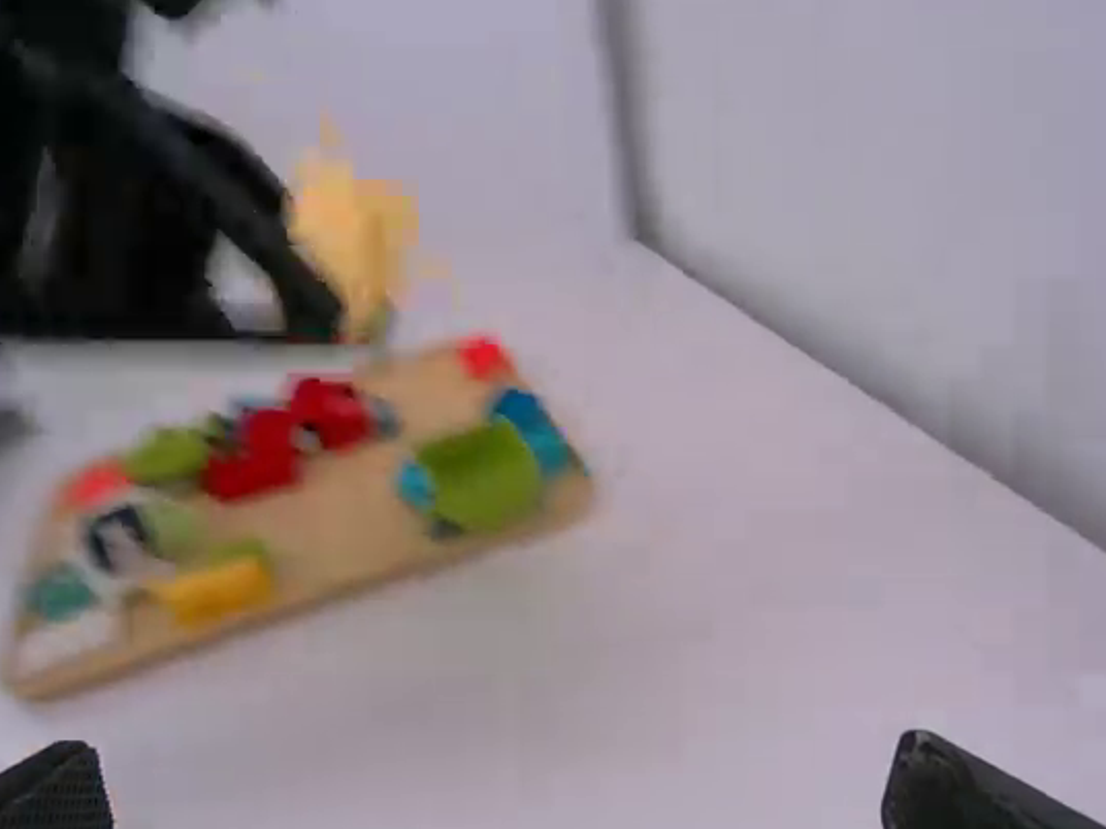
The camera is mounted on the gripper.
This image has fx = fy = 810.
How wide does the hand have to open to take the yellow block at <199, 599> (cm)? Approximately 2.9 cm.
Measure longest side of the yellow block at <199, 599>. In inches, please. Approximately 2.5 in.
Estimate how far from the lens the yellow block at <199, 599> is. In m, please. Approximately 0.473 m.
